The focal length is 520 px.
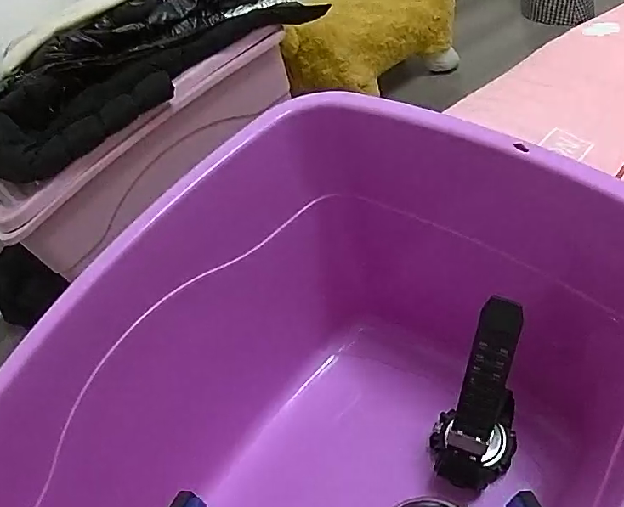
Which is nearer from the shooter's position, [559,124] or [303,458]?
[303,458]

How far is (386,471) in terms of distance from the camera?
31.6 cm

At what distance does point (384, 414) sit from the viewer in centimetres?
34.4

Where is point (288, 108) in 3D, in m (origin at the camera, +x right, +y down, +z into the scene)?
(-0.014, -0.083, 0.288)

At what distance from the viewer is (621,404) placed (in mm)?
215

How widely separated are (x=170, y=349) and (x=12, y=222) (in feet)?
2.333

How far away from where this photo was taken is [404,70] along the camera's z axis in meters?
1.588

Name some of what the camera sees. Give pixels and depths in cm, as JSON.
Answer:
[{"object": "basin", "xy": [524, 150], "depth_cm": 22.3}, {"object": "watch", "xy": [477, 430], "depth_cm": 25.8}]

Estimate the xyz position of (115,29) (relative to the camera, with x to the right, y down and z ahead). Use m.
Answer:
(-0.378, -0.454, 0.904)

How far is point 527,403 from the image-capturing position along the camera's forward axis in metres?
0.318

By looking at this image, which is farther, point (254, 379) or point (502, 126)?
point (502, 126)

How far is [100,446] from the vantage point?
260mm

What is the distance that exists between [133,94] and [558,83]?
662 millimetres

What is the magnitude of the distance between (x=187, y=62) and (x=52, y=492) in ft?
2.746

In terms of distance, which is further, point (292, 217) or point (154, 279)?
point (292, 217)

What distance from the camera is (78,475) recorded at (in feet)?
0.826

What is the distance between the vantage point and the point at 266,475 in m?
0.335

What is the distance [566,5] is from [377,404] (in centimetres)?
177.2
